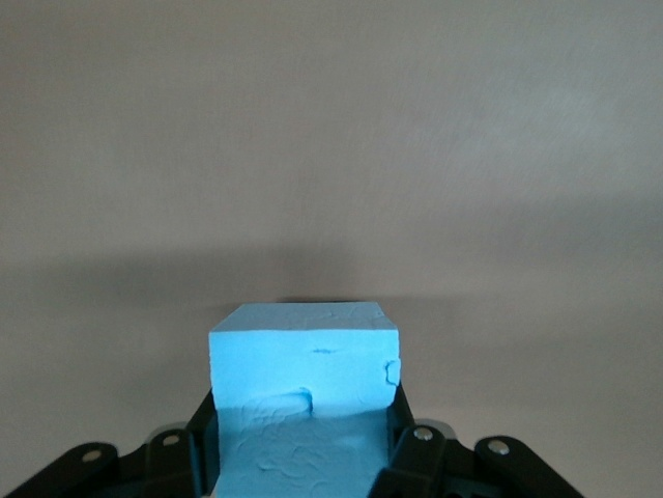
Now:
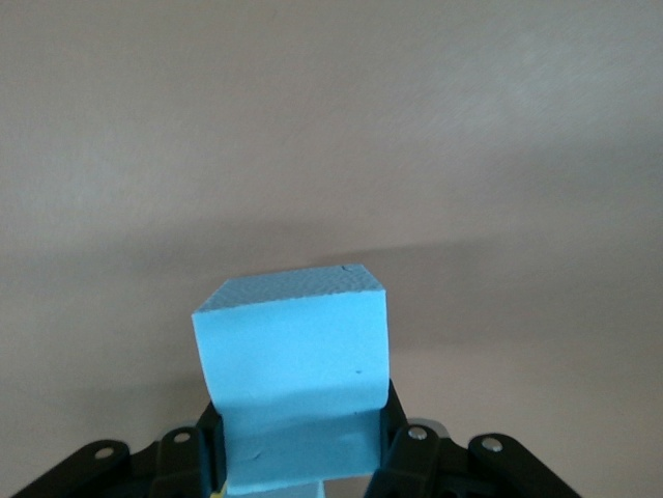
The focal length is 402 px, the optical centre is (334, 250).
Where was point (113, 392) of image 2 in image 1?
[122, 344]
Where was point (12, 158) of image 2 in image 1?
[37, 51]
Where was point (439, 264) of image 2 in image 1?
[528, 211]
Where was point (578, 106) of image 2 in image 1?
out of view
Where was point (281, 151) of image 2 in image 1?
[355, 65]
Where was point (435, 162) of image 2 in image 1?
[533, 90]
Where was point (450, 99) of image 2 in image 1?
[556, 16]
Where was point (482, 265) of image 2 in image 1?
[577, 216]
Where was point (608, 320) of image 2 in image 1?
out of view
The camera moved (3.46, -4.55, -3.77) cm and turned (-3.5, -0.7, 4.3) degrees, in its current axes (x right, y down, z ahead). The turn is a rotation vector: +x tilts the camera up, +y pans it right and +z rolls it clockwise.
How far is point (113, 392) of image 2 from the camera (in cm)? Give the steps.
In image 1: (122, 344)
Lens distortion: small
With the camera's turn undone = (122, 344) rotated by (3.5, 0.7, -4.3) degrees = (138, 333)
Disparity in y = 333 − 392 = -59 px
Pixels from centre = 333 − 250 = 83 px
Depth = (focal length × move down − pixels from centre × move ahead) ÷ disparity = (402 × (-4.55) − 83 × (-3.77)) ÷ (-59) = (-1829.1 − (-312.91)) ÷ (-59) = -1516.19 ÷ (-59) = 25.7 cm
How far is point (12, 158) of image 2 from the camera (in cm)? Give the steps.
In image 1: (37, 51)
Lens distortion: small
With the camera's turn undone = (37, 51) rotated by (3.5, 0.7, -4.3) degrees = (20, 45)
Disparity in y = 45 − 158 = -113 px
Pixels from centre = 45 − 250 = -205 px
Depth = (focal length × move down − pixels from centre × move ahead) ÷ disparity = (402 × (-4.55) − (-205) × (-3.77)) ÷ (-113) = (-1829.1 − 772.85) ÷ (-113) = -2601.95 ÷ (-113) = 23.0 cm
